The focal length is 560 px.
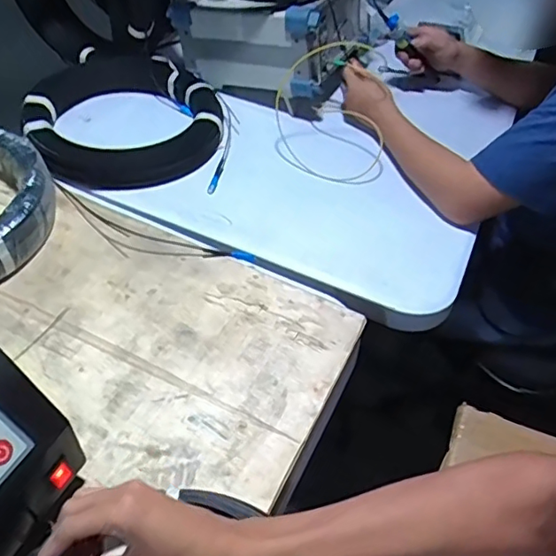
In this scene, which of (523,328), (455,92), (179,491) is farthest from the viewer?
(455,92)

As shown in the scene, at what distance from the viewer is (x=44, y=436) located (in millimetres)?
464

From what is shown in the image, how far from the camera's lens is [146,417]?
59.6 centimetres

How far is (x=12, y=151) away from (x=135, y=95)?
314 millimetres

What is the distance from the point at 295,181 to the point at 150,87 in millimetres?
349

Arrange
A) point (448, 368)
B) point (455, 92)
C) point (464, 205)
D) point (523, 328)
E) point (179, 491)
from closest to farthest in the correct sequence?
1. point (179, 491)
2. point (464, 205)
3. point (523, 328)
4. point (455, 92)
5. point (448, 368)

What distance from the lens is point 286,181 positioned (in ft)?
3.102

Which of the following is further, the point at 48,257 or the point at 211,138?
the point at 211,138

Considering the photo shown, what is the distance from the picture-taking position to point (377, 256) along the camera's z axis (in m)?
0.897

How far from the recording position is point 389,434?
1412 mm

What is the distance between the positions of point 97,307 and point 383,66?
2.645ft

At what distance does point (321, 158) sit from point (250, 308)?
0.379 metres

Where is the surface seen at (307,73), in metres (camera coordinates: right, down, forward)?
(0.053, -0.367, 1.000)

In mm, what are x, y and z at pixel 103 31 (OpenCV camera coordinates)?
(-386, -545, 1234)

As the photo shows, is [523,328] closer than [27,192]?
No

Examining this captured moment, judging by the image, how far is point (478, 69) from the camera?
1.073 meters

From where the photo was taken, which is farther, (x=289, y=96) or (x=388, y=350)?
(x=388, y=350)

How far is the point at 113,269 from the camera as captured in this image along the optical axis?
0.737 meters

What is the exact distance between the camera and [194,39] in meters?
1.049

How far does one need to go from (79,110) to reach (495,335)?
865mm

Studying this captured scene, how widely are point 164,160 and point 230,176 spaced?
11.9 cm

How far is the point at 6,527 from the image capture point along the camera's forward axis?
1.593ft

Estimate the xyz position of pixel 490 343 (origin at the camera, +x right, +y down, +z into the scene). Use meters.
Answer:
(0.402, 0.123, 1.058)
